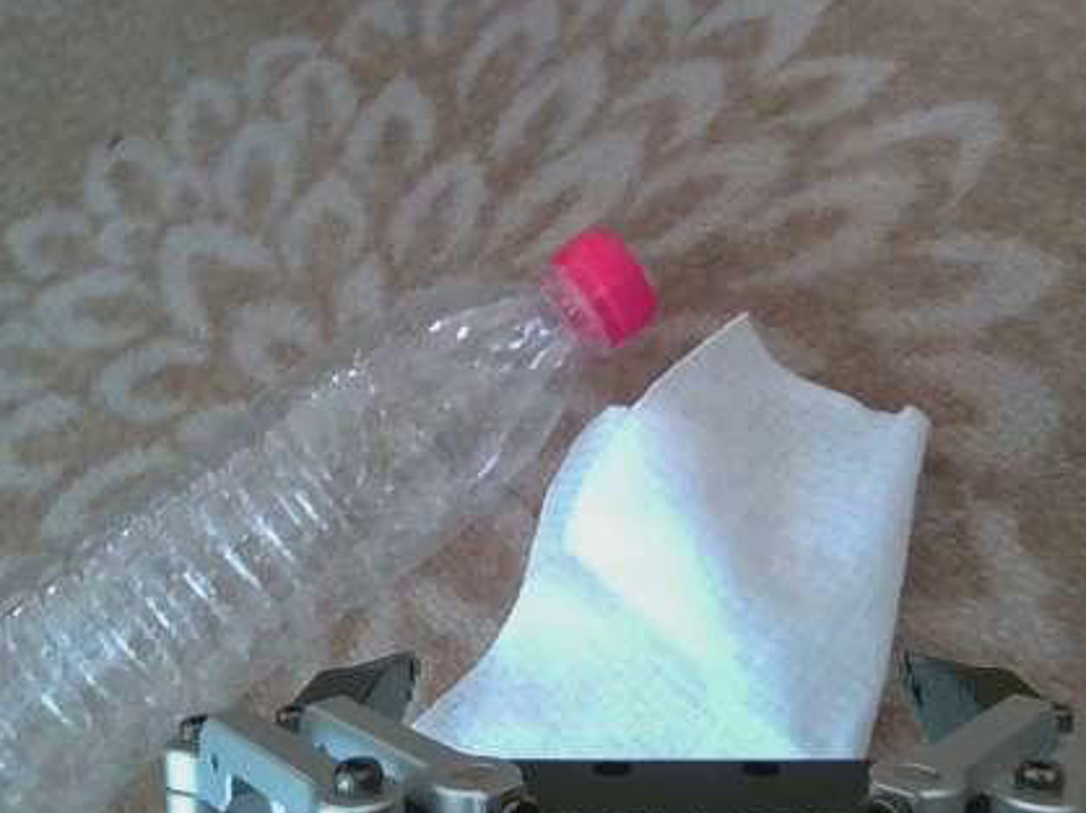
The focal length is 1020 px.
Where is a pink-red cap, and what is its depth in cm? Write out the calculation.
Location: (604, 287)
Edges: (575, 239), (630, 336)
Size in the image = √((630 − 575)² + (336 − 239)²) = 112 px
Actual size ≈ 3.1 cm
Distance from the camera = focal length × actual size ÷ size in the image = 1020 × 3.1 ÷ 112 = 28.2 cm
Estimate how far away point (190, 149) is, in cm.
43.5
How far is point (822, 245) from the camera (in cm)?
30.8
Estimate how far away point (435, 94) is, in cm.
40.2
